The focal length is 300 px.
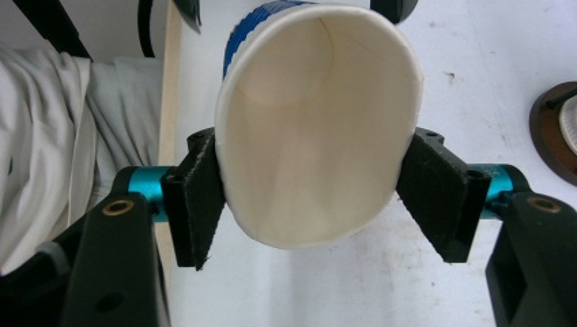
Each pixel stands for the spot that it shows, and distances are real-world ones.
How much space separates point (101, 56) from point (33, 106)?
2.690 ft

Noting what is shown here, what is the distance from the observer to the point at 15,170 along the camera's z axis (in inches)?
9.93

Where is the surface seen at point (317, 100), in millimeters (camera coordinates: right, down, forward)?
(14, -30, 140)

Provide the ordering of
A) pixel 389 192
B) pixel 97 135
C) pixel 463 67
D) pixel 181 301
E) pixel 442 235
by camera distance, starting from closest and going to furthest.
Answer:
1. pixel 442 235
2. pixel 389 192
3. pixel 181 301
4. pixel 463 67
5. pixel 97 135

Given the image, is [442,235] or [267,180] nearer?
[442,235]

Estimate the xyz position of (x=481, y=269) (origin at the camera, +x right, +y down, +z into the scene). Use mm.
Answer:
(153, 85, 234)

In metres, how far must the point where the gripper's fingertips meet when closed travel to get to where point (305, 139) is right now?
0.028

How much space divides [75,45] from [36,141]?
26.3 cm

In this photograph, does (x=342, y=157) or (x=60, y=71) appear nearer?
(x=342, y=157)

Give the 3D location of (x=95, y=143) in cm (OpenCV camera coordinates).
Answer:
(-20.4, -2.0, 31.1)

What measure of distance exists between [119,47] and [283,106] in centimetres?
104.6

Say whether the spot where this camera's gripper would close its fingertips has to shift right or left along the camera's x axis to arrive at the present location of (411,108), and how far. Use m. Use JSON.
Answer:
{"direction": "right", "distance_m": 0.030}

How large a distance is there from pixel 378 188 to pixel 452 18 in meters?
0.294

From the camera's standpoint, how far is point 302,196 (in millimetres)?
116

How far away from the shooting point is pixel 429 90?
27.9cm

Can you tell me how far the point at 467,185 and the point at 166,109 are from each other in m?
0.240

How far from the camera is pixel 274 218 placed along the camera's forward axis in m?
0.105

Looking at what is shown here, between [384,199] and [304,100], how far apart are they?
0.214 feet

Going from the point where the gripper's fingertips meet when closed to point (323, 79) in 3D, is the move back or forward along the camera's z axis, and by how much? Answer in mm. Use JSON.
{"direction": "forward", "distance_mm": 25}

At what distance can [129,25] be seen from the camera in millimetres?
989

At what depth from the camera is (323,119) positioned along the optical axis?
0.135 m

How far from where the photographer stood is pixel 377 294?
222 millimetres

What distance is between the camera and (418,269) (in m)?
0.230

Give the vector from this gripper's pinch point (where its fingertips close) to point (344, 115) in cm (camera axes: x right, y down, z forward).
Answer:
(1.5, -2.6, 1.0)

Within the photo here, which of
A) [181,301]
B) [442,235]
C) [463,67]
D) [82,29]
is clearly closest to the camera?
[442,235]

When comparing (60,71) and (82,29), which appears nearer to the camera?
(60,71)

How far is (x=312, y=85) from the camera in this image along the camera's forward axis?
0.140 meters
